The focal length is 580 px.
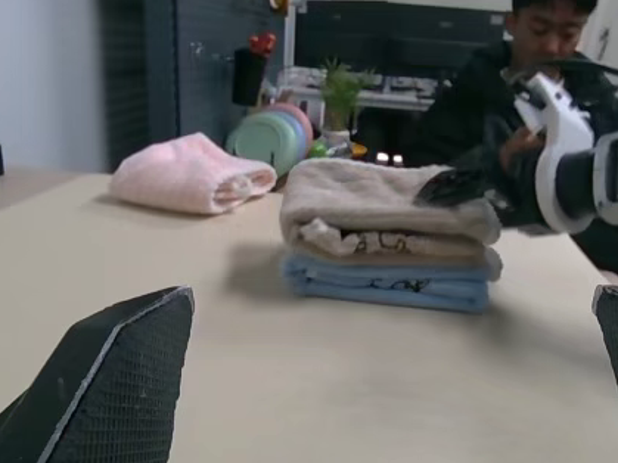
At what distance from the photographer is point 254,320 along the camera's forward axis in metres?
0.391

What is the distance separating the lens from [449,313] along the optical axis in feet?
1.374

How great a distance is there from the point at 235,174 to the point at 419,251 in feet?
0.894

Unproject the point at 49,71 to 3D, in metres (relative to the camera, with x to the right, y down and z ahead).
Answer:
(-0.427, -0.264, 0.987)

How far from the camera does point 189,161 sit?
636 mm

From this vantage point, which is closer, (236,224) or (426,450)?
(426,450)

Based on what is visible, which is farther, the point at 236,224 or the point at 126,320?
the point at 236,224

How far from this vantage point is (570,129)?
0.398m

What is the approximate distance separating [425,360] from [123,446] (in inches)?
11.78

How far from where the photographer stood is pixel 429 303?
0.424 metres

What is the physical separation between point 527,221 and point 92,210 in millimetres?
432

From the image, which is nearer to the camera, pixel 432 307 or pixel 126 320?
pixel 126 320

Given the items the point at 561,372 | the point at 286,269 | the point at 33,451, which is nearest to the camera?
the point at 33,451

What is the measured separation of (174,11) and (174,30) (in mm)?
35

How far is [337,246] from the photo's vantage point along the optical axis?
41.7 cm

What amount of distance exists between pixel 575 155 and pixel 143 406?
0.372 metres

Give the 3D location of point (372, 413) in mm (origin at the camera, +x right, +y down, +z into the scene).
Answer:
(33, 93, 292)

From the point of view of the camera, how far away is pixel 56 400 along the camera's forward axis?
0.211ft

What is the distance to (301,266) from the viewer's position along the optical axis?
1.444 ft

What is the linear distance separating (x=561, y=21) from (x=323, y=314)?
39.16 inches

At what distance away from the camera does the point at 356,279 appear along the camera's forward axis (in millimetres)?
435

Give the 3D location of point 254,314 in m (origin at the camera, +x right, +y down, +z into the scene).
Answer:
(-0.037, 0.058, 0.401)

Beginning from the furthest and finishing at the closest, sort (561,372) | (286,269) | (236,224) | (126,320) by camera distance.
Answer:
(236,224) > (286,269) > (561,372) > (126,320)
